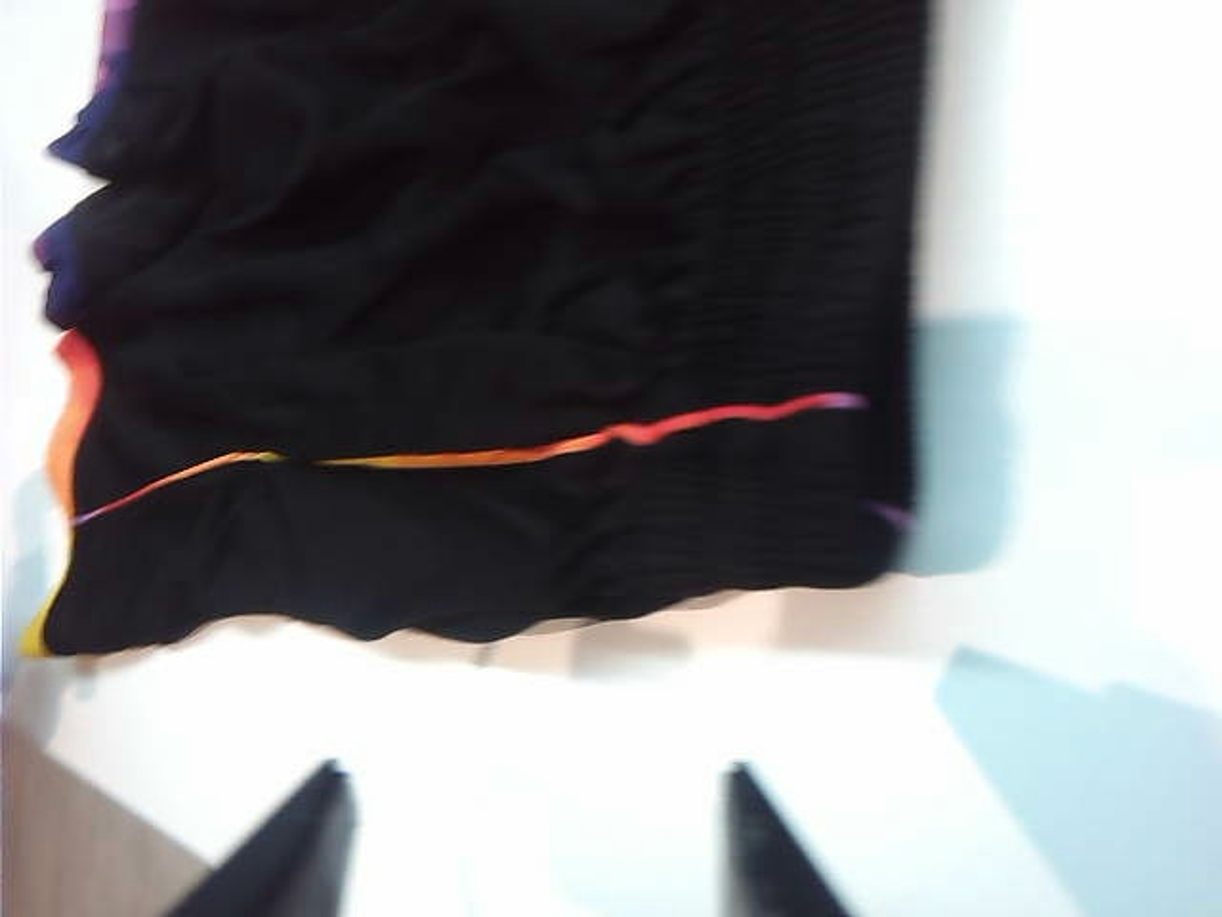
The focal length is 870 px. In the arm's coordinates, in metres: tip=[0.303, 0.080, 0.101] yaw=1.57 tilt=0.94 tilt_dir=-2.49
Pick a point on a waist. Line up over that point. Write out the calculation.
Waist: at (802, 287)
Spot straight below the gripper: (852, 719)
Offset right in the image ≈ 0.006 m (measured parallel to the ground, though from here the point appears left of the landing spot)
Offset up in the image ≈ 0.070 m
Image right, in the arm's axes = (cos(yaw), sin(yaw)) = (cos(1.57), sin(1.57)) = (0.001, 1.000)
Image up, in the arm's axes = (-sin(yaw), cos(yaw)) = (-1.000, 0.001)
Move = offset right * image right + offset up * image up = 0.006 * (0.001, 1.000) + 0.070 * (-1.000, 0.001) = (-0.070, 0.006) m
Goal = tip + move = (0.303, 0.080) + (-0.070, 0.006) = (0.233, 0.086) m
Distance to move = sqrt((-0.070)^2 + 0.006^2) = 0.070 m
Lined up before moving (within 0.02 m)? 0.070 >= 0.02, so no
